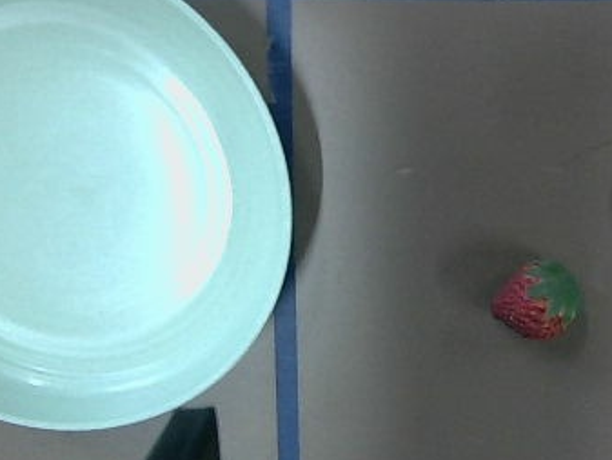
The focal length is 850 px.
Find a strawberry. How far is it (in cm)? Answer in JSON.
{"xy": [538, 300], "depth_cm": 32.8}
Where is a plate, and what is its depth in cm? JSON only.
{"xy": [55, 191], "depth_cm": 34.7}
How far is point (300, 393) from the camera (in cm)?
37.5
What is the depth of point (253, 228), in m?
0.339
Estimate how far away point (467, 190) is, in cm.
34.4
